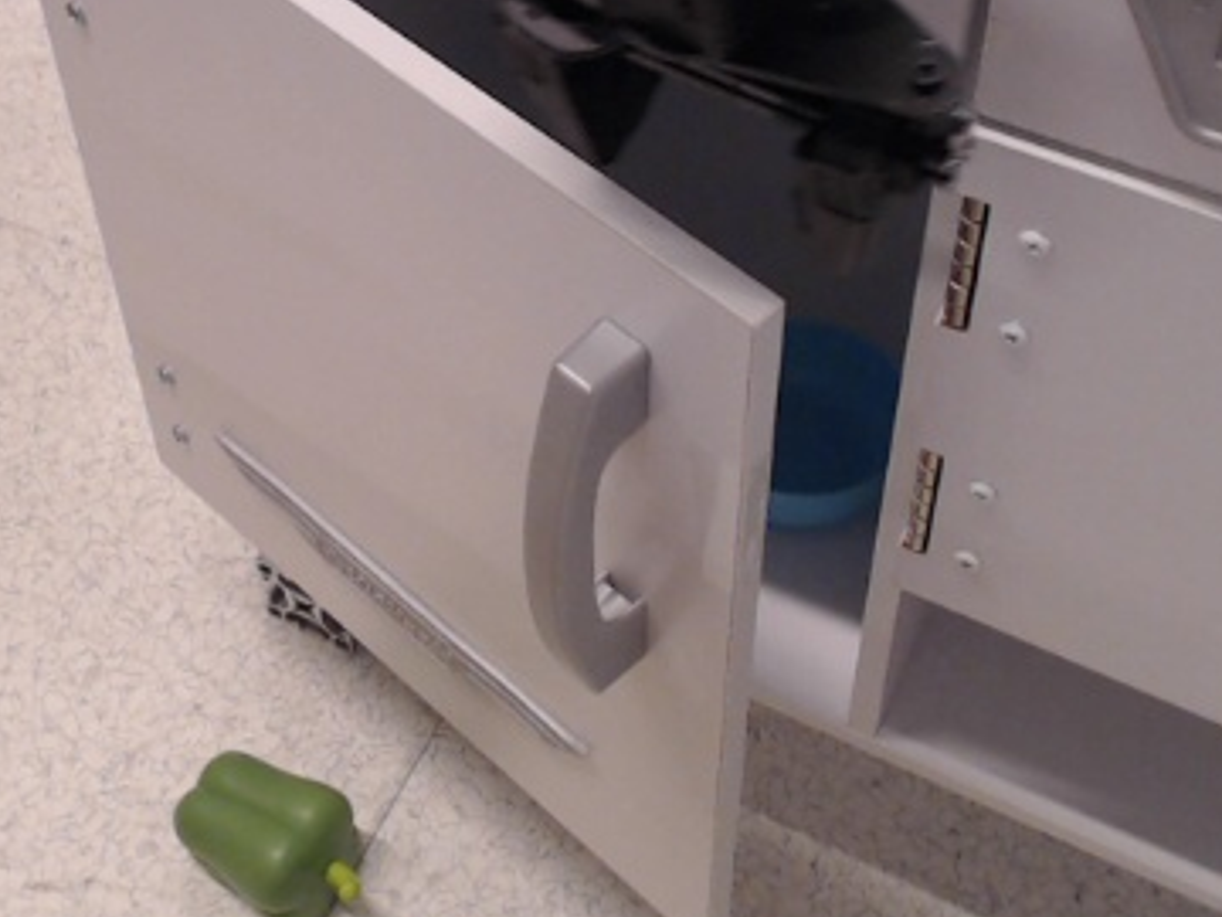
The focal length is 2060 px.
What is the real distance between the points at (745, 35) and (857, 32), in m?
0.019
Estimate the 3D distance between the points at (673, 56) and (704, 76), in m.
0.024
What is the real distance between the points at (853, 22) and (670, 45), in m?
0.032
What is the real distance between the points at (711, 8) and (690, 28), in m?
0.012
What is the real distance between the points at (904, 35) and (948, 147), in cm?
2.3
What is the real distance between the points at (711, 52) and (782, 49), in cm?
1.2
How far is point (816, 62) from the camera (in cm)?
35.5
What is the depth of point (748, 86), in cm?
37.9
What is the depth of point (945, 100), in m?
0.345
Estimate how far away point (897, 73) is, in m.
0.350
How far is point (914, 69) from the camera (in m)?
0.349
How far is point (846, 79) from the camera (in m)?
0.352
